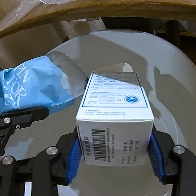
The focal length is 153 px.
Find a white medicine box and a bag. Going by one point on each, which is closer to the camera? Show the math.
White medicine box: pixel (114, 111), depth: about 9.0 cm
Bag: pixel (28, 88), depth: about 13.8 cm
Depths: 9.0 < 13.8
Closer: white medicine box
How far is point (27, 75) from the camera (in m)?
0.143
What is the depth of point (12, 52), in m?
0.427
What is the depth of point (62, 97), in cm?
15.8
